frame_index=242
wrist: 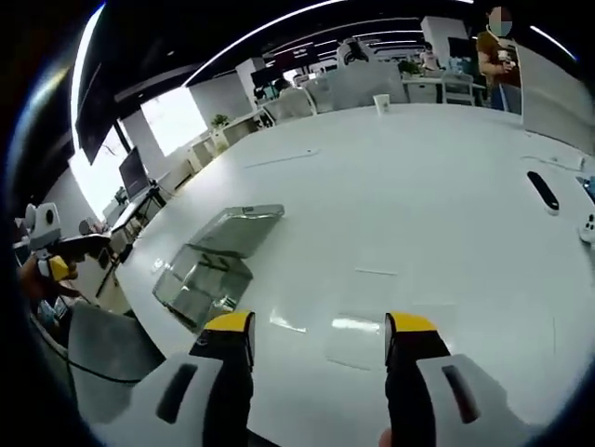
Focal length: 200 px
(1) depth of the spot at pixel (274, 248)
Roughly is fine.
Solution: roughly 30 cm
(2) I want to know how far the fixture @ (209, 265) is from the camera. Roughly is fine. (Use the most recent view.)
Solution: roughly 31 cm
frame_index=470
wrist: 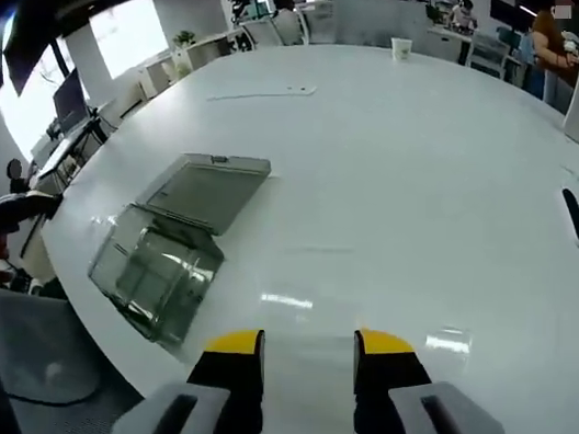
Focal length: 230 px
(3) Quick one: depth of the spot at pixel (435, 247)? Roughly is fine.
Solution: roughly 20 cm
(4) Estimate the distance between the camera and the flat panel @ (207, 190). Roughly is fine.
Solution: roughly 28 cm
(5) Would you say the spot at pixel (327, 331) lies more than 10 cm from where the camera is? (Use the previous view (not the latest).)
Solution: yes
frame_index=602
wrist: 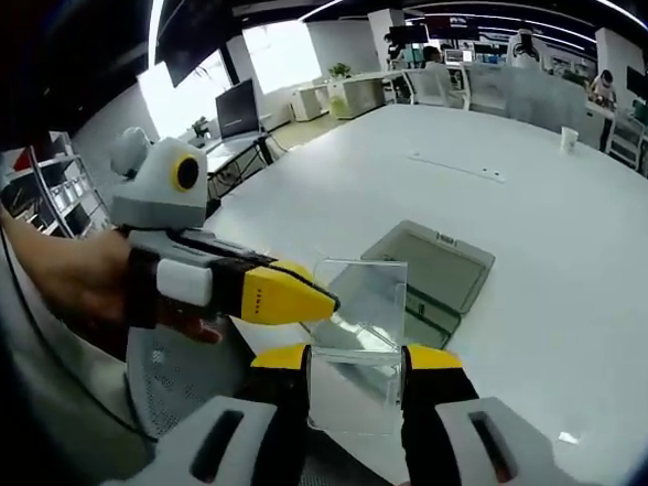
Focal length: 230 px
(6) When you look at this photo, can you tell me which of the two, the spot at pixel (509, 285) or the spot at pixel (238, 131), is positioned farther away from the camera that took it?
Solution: the spot at pixel (238, 131)
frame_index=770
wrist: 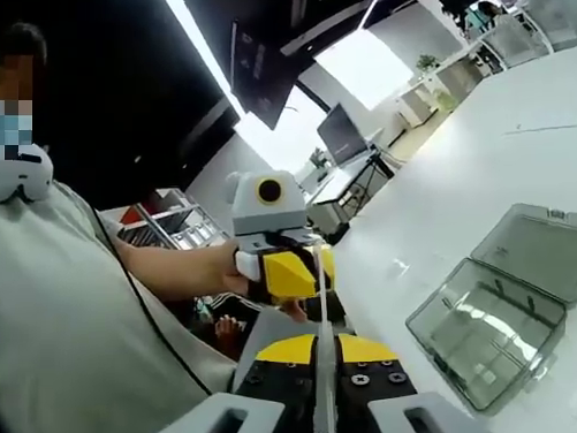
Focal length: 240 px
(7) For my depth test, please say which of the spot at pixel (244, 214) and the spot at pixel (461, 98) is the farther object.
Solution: the spot at pixel (461, 98)
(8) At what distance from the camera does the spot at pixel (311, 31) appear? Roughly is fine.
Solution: roughly 361 cm
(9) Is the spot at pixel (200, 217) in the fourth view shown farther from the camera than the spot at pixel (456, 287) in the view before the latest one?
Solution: yes
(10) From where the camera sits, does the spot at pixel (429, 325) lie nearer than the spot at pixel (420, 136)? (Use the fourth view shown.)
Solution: yes
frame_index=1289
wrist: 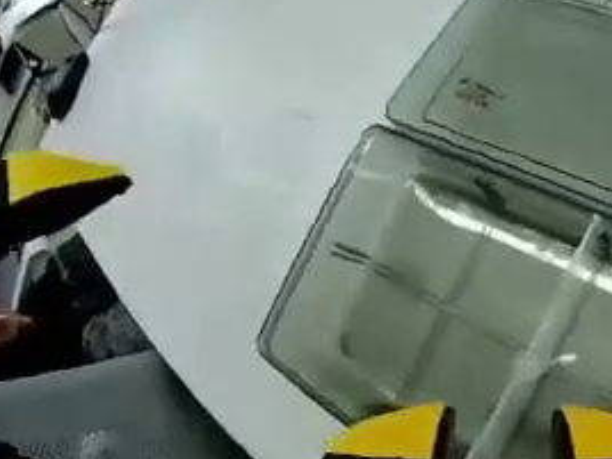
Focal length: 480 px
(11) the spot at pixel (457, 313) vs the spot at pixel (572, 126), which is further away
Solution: the spot at pixel (457, 313)
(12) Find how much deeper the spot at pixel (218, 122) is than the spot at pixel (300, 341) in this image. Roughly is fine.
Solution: roughly 13 cm
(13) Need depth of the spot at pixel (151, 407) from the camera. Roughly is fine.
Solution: roughly 31 cm
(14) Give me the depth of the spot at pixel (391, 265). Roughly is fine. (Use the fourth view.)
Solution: roughly 45 cm
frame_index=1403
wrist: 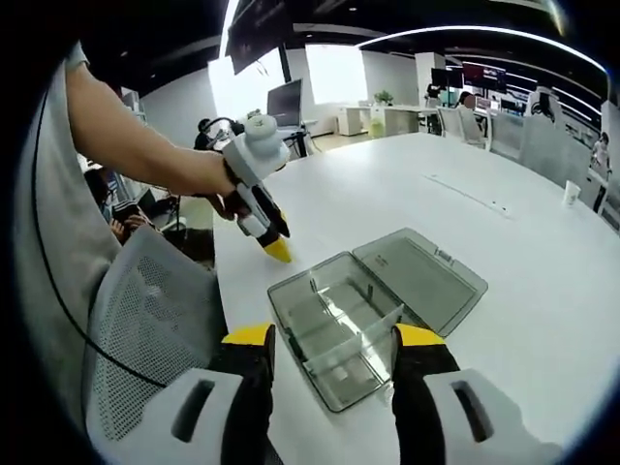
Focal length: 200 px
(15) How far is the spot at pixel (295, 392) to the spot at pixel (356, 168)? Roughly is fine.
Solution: roughly 62 cm
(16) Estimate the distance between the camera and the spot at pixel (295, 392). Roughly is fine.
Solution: roughly 17 cm
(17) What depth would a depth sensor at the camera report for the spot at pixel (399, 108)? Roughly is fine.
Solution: roughly 322 cm
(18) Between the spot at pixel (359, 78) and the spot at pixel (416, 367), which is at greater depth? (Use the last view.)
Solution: the spot at pixel (359, 78)
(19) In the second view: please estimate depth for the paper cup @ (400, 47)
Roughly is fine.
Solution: roughly 54 cm
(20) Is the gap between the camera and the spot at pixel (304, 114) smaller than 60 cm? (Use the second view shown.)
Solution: yes
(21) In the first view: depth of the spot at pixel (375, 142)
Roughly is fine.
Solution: roughly 48 cm
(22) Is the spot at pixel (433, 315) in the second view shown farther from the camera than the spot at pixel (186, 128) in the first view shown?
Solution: no
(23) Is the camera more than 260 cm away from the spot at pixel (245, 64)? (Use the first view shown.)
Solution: yes
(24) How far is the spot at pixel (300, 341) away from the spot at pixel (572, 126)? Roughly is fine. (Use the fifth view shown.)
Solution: roughly 16 cm
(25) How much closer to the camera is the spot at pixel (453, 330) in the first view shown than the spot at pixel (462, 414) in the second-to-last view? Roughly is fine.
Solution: 6 cm
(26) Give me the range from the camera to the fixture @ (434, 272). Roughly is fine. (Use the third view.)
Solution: roughly 29 cm
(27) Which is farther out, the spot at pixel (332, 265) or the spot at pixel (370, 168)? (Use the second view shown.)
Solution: the spot at pixel (370, 168)
